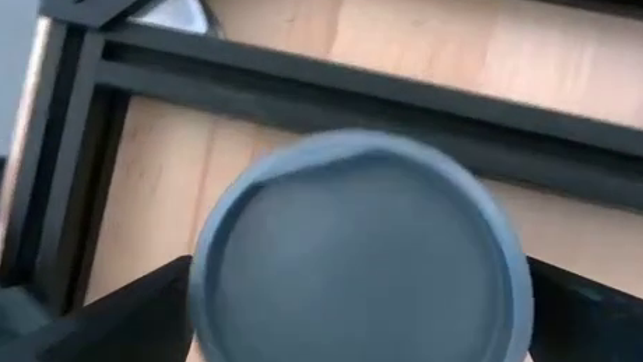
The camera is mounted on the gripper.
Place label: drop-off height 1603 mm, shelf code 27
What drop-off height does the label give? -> 1603 mm
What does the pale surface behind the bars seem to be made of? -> It seems to be made of light-coloured wood.
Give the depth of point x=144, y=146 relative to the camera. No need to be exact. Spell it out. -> seventeen centimetres
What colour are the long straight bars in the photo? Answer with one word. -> Black
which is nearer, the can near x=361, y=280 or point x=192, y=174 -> the can near x=361, y=280
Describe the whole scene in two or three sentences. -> A round, blue-grey object with a raised rim fills the lower middle of the view, with dark gripper parts on either side of it. Behind it are dark, straight, grooved bars that meet at a corner, over a pale wooden surface. The picture is a little blurry.
